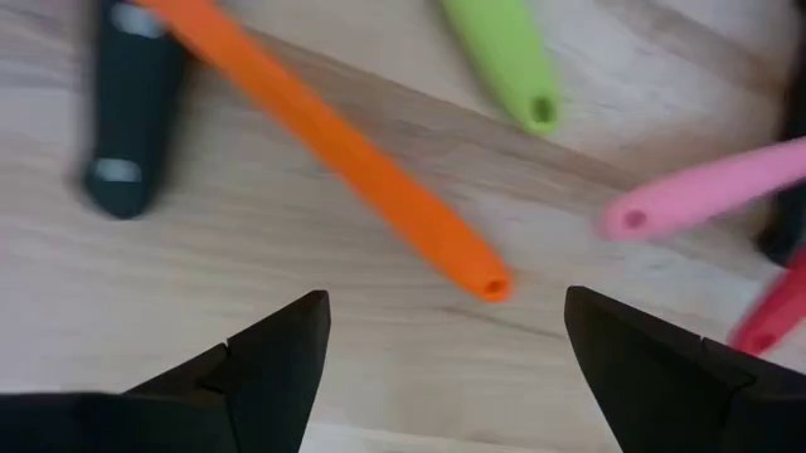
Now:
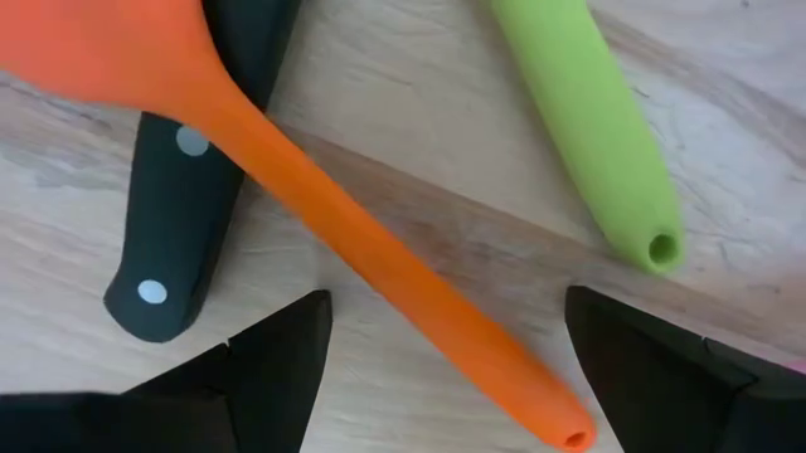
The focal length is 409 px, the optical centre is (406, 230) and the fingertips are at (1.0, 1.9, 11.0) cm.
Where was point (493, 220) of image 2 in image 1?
[410, 99]
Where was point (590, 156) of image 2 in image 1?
[480, 35]
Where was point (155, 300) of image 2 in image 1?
[130, 178]
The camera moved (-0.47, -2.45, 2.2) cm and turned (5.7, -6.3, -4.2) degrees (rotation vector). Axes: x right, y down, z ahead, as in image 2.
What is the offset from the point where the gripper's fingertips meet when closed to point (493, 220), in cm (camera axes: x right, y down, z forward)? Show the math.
In image 1: (410, 99)
Lens distortion: small
Corrected for the turn = (410, 99) rotated by (-5.7, 6.3, 4.2) degrees = (462, 144)
Disparity in y = 144 − 220 = -76 px
Pixels from centre = 144 − 230 = -86 px
Depth = (focal length × move down − pixels from centre × move ahead) ÷ disparity = (409 × (-2.45) − (-86) × 2.2) ÷ (-76) = (-1002.05 − (-189.2)) ÷ (-76) = -812.85 ÷ (-76) = 10.7 cm
Right of the camera = (x − centre x) × depth ÷ focal length = (493 − 406) × 10.7 ÷ 409 = 2.3 cm
Down from the camera = (y − centre y) × depth ÷ focal length = (220 − 230) × 10.7 ÷ 409 = -0.3 cm
From the fingertips = (right, down, depth) − fingertips = (2.3, -0.3, 10.7) − (1.0, 1.9, 11.0) = (1.3, -2.2, -0.3) cm
Would the fingertips close on that exact spot? no
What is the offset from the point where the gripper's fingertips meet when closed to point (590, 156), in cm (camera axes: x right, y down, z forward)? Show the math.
In image 1: (480, 35)
Lens distortion: small
Corrected for the turn = (480, 35) rotated by (-5.7, 6.3, 4.2) degrees = (536, 86)
Disparity in y = 86 − 156 = -70 px
Pixels from centre = 86 − 230 = -144 px
Depth = (focal length × move down − pixels from centre × move ahead) ÷ disparity = (409 × (-2.45) − (-144) × 2.2) ÷ (-70) = (-1002.05 − (-316.8)) ÷ (-70) = -685.25 ÷ (-70) = 9.8 cm
Right of the camera = (x − centre x) × depth ÷ focal length = (590 − 406) × 9.8 ÷ 409 = 4.4 cm
Down from the camera = (y − centre y) × depth ÷ focal length = (156 − 230) × 9.8 ÷ 409 = -1.8 cm
From the fingertips = (right, down, depth) − fingertips = (4.4, -1.8, 9.8) − (1.0, 1.9, 11.0) = (3.4, -3.7, -1.2) cm
Would the fingertips close on that exact spot? no
